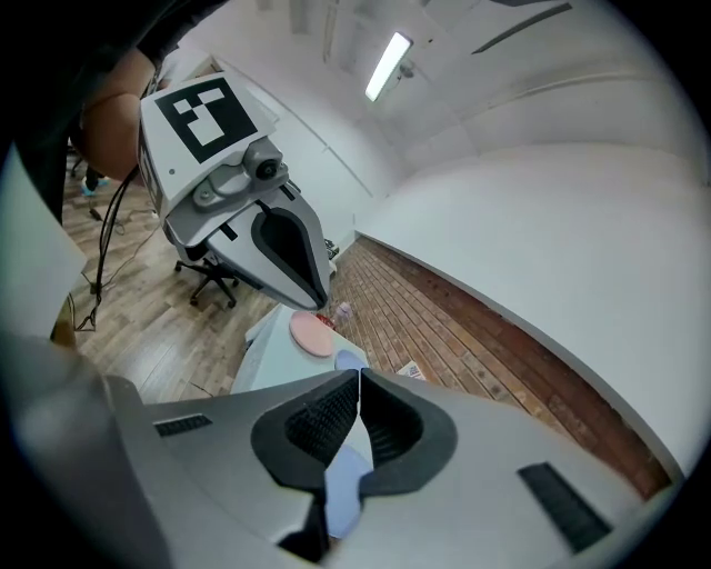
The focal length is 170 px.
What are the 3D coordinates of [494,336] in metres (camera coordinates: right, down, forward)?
(0.570, 0.200, 0.585)

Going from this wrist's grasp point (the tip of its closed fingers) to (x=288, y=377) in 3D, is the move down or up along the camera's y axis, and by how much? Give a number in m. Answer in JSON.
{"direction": "down", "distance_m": 0.224}

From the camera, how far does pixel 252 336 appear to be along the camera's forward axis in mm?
828

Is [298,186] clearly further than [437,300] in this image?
Yes

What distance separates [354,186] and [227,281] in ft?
8.748

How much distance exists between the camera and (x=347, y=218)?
307.3 cm

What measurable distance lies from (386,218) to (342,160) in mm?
1603

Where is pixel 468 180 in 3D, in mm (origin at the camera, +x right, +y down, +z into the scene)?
(1035, -1035, 1281)

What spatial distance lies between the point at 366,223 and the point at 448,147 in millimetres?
1734

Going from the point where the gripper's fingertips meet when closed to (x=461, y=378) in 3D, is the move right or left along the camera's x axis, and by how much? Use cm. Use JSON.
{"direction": "right", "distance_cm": 42.5}

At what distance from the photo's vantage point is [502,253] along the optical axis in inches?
24.91

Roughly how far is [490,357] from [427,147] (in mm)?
3044

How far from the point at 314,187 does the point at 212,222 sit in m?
3.239

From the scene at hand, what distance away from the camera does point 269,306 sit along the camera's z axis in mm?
1844

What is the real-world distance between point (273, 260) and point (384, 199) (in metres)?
3.477

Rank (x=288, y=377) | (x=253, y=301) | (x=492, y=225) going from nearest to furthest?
(x=288, y=377), (x=492, y=225), (x=253, y=301)

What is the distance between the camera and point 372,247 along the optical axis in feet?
7.418

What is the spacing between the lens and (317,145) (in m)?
2.402

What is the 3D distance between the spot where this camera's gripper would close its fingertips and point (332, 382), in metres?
0.019

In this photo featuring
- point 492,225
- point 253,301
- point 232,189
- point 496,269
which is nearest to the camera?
point 232,189

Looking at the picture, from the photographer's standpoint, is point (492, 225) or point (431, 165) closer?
point (492, 225)

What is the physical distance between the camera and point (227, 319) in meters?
1.222

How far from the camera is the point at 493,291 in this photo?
57.6cm

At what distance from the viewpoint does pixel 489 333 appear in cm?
60.8

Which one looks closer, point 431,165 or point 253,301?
point 253,301

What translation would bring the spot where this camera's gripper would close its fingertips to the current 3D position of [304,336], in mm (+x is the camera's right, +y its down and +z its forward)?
(-224, 147, 569)

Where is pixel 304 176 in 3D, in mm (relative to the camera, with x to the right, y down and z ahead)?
(-971, -1993, 2575)
